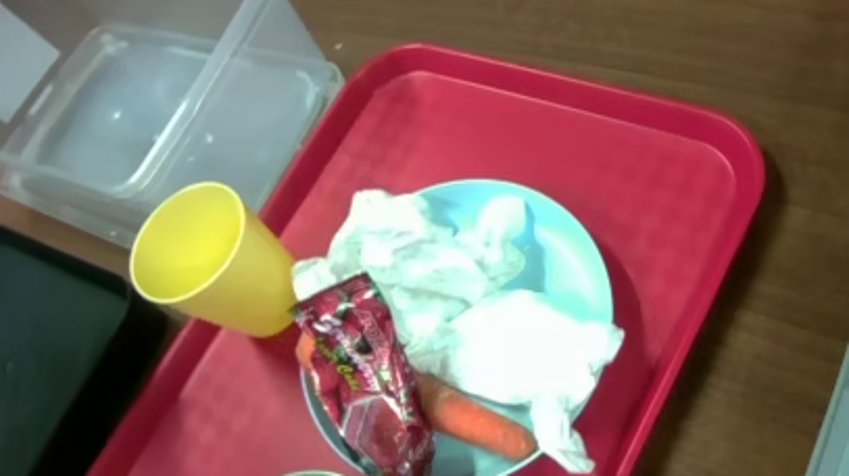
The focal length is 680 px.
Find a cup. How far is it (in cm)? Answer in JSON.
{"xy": [230, 272], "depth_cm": 36.7}
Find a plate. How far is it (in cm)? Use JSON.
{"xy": [564, 274], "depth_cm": 38.2}
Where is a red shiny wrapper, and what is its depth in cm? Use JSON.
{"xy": [361, 370], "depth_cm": 35.6}
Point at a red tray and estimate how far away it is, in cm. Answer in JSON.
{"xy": [445, 115], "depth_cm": 46.7}
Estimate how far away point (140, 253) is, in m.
0.389
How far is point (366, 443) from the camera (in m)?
0.352
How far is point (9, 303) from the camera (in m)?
0.531
